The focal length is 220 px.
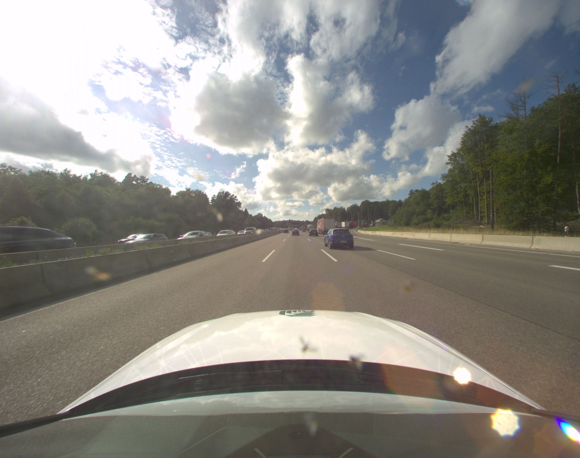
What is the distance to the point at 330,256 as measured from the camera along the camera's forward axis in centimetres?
1171

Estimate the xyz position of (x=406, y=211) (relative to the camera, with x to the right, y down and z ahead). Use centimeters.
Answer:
(4097, -581, 7895)

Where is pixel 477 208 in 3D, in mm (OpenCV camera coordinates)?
(64821, -6637, 76799)

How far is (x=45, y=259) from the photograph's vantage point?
636cm

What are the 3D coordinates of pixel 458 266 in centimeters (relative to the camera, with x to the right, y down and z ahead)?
(626, 146, 827)

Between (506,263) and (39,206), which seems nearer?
(506,263)

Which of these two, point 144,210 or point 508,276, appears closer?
point 508,276

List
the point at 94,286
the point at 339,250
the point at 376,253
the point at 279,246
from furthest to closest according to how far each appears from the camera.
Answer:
the point at 279,246
the point at 339,250
the point at 376,253
the point at 94,286

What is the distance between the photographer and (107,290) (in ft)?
18.7

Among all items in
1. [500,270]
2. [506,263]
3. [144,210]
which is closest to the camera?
[500,270]

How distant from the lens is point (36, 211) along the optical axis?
38.0m

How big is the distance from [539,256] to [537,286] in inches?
294

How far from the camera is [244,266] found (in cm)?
896

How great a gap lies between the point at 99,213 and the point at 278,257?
183 ft

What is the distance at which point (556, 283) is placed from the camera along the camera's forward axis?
5.64 meters

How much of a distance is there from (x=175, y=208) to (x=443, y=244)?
8131 cm

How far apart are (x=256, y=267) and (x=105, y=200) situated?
61.6 m

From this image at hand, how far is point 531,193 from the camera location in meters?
31.4

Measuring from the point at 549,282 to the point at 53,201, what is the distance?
64.5 meters

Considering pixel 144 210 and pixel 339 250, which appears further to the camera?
pixel 144 210

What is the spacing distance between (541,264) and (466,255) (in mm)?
2901

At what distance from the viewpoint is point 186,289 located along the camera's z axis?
228 inches

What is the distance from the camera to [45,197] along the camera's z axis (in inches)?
1710
